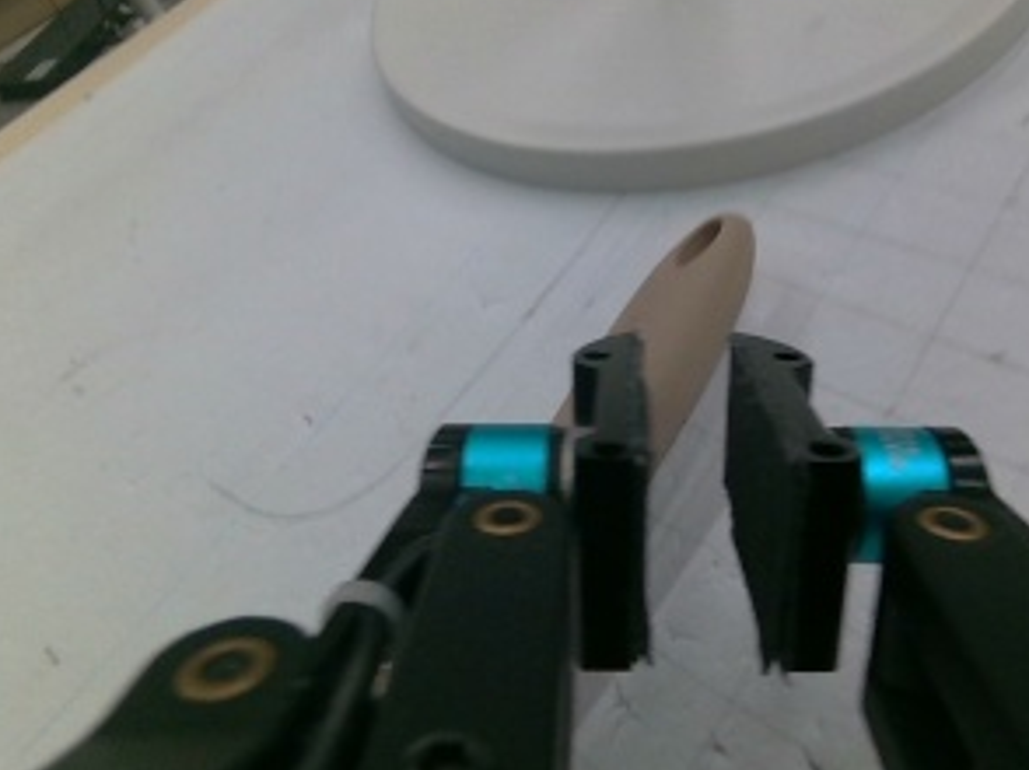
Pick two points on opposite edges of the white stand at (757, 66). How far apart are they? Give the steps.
True span: about 16.9 cm
Endpoints: (379, 66), (988, 66)
Apparent span = 988 - 379 = 609 px
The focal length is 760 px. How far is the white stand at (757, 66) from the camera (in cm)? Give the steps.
Depth = focal length * true span / apparent span = 760 * 16.9 / 609 = 21.1 cm
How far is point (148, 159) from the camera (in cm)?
25.1
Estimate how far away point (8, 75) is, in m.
1.749
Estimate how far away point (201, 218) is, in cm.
22.5
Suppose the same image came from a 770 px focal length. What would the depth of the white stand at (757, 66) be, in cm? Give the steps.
Depth = focal length * true span / apparent span = 770 * 16.9 / 609 = 21.4 cm
